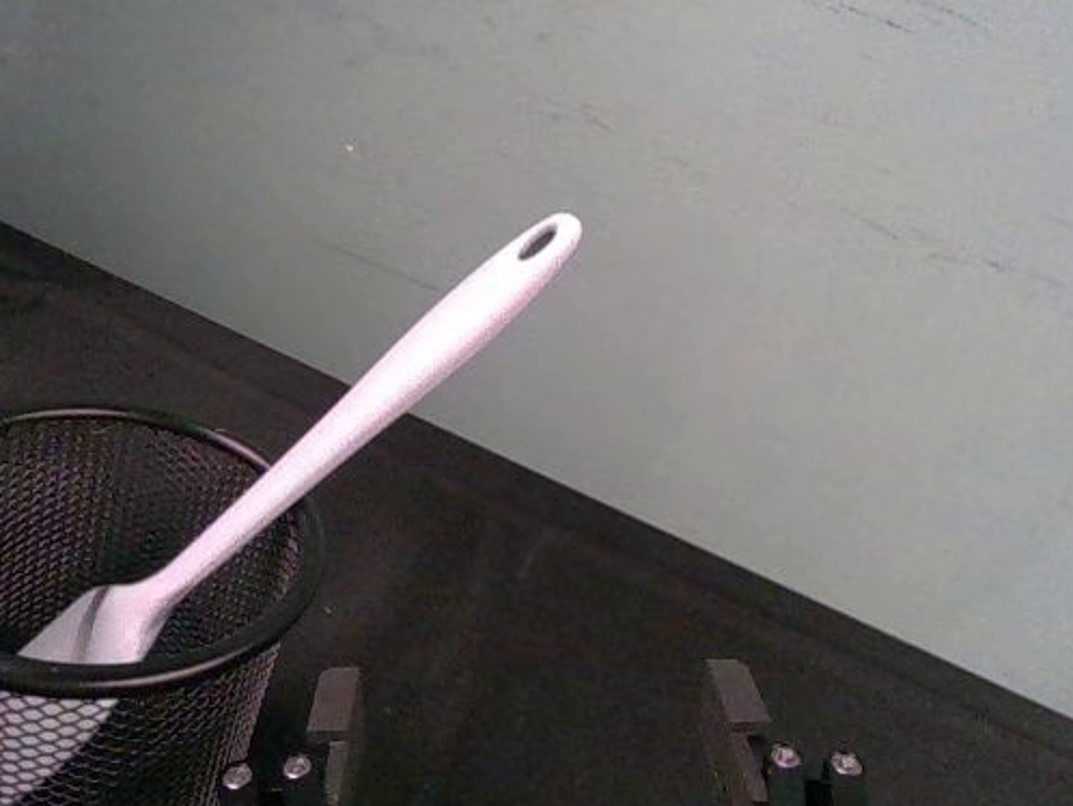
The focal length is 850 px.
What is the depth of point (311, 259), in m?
0.796
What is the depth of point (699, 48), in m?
0.631
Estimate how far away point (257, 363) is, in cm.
44.0
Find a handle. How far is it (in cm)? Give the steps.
Pixel: (507, 281)
Edges: (147, 612), (576, 218)
Apparent span = √((576 - 147)² + (612 - 218)²) = 582 px
Real span ≈ 13.6 cm
Depth = focal length · real span / apparent span = 850 · 13.6 / 582 = 19.9 cm
